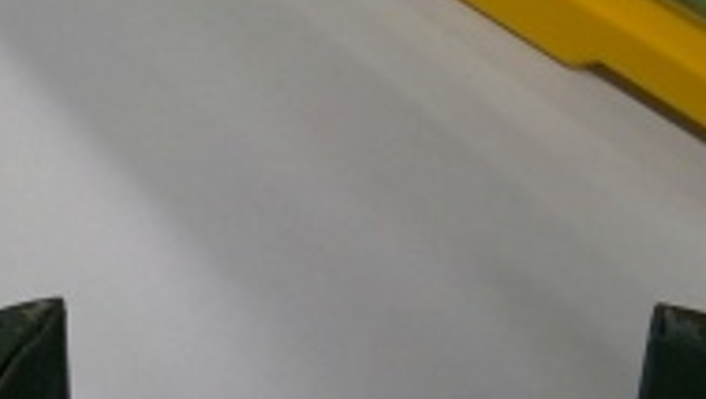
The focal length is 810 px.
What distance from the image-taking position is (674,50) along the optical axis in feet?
0.71

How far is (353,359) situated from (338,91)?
3.41 inches

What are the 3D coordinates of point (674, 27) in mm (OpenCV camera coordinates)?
(81, -43, 221)

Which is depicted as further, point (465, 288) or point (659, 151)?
point (659, 151)

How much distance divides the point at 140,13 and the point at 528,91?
128 mm

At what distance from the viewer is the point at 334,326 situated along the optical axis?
199 mm

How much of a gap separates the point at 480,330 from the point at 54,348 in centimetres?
12.8

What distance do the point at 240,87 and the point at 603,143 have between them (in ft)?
0.34

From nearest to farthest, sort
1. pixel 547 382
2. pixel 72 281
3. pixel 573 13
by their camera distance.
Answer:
pixel 547 382
pixel 72 281
pixel 573 13

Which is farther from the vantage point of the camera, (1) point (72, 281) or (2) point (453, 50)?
(2) point (453, 50)

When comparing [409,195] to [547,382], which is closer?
[547,382]

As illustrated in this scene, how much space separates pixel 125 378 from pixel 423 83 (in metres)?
0.12

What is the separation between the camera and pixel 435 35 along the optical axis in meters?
0.26

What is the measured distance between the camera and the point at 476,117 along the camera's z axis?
0.24 meters

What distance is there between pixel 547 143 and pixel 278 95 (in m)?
0.08

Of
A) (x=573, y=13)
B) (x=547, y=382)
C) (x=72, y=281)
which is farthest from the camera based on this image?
(x=573, y=13)

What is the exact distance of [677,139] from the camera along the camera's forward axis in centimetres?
22.9

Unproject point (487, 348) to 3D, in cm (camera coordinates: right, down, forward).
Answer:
(3.2, 3.6, 19.5)

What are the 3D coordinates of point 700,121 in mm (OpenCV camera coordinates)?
(88, -19, 220)

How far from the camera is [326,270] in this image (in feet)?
0.68

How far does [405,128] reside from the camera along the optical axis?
23.5 centimetres

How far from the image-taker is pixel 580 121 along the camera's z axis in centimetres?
23.5

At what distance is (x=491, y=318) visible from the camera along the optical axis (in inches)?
7.84
